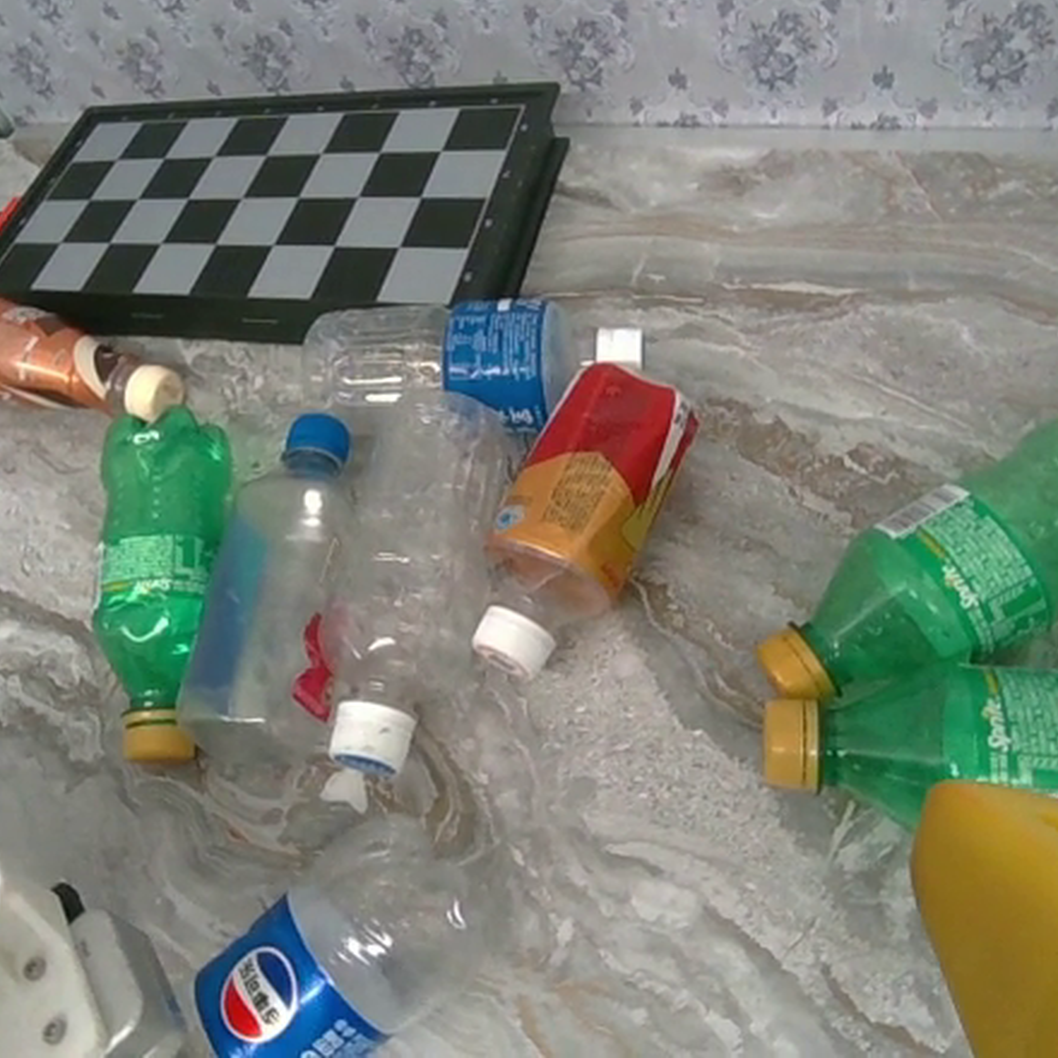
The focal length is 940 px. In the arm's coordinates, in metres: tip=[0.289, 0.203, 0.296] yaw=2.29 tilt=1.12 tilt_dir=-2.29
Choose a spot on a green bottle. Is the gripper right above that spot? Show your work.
Green bottle: pixel (977, 566)
Going straight down, the gripper lands: below the image
Offset right in the image ≈ 0.127 m
Offset up in the image ≈ 0.140 m
Image right, in the arm's axes = (cos(yaw), sin(yaw)) = (cos(2.29), sin(2.29)) = (-0.659, 0.752)
Image up, in the arm's axes = (-sin(yaw), cos(yaw)) = (-0.752, -0.659)
Move = offset right × image right + offset up × image up = 0.127 × (-0.659, 0.752) + 0.140 × (-0.752, -0.659) = (-0.189, 0.003) m
Goal = tip + move = (0.289, 0.203) + (-0.189, 0.003) = (0.100, 0.206) m
Length of the move = √((-0.189)² + 0.003²) = 0.189 m
Lined up (within 0.02 m)? 0.189 ≥ 0.02, so no
